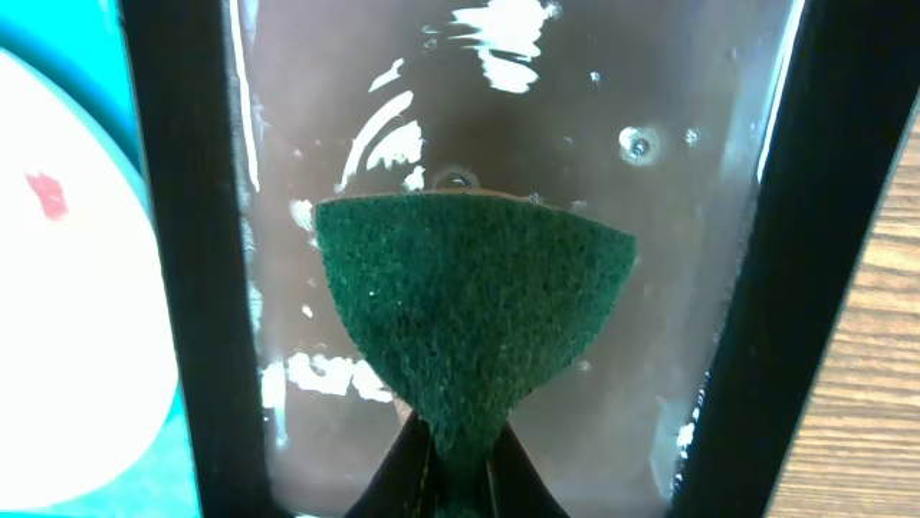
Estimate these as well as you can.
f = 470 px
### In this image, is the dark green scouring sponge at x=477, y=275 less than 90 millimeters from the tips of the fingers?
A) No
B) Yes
B)

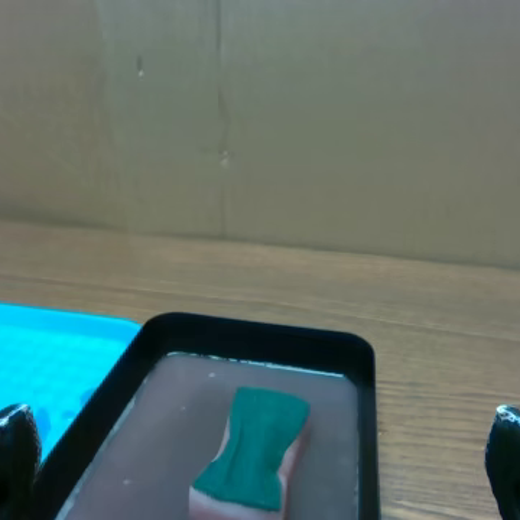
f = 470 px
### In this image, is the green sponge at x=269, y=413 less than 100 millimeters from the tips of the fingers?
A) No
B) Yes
A)

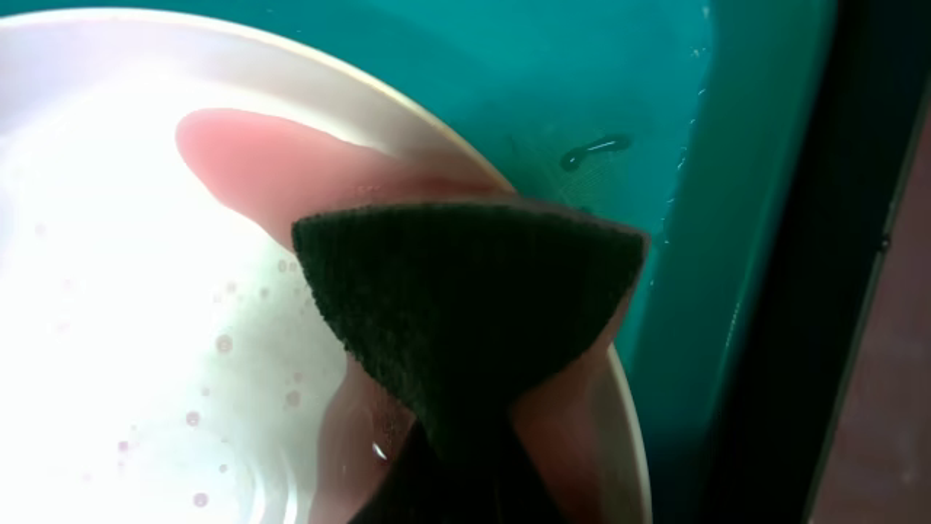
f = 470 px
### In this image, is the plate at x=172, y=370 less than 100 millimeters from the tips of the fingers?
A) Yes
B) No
A)

